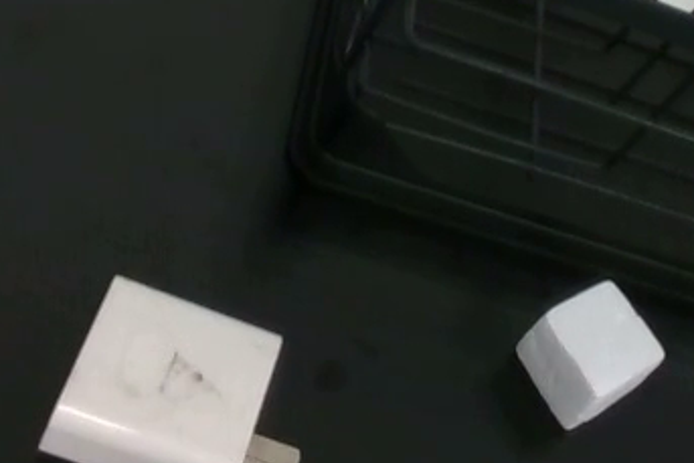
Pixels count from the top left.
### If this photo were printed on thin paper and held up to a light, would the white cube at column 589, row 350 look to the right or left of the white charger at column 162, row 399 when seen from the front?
right

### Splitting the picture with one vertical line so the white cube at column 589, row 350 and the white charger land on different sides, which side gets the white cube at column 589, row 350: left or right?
right

